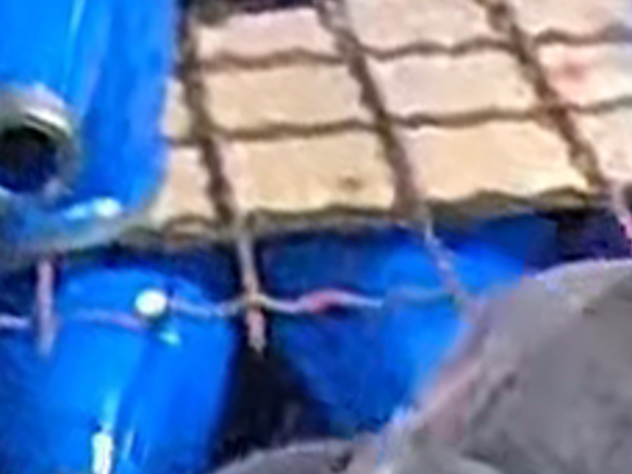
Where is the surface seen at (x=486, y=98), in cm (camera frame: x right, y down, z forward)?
(4.5, -3.7, 59.5)

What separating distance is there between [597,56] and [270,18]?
0.094 m

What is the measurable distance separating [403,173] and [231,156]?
44 mm

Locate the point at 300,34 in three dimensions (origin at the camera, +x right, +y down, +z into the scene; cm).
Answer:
(-0.5, -5.8, 63.6)

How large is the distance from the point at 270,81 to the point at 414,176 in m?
0.063

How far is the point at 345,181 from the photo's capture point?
55.6cm

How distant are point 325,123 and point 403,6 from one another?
0.080 metres

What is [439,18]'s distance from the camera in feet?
2.118

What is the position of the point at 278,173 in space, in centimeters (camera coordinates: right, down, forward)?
(-1.0, -1.6, 56.0)

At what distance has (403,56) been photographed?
621 millimetres

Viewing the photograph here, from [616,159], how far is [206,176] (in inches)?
4.08

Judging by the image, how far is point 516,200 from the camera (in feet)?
1.794

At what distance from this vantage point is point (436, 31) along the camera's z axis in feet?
2.085

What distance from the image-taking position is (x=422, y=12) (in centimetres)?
64.8

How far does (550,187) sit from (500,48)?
0.083 metres

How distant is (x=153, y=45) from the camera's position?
0.523 metres

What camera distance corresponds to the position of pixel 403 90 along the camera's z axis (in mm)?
603

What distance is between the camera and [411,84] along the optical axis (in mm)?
604
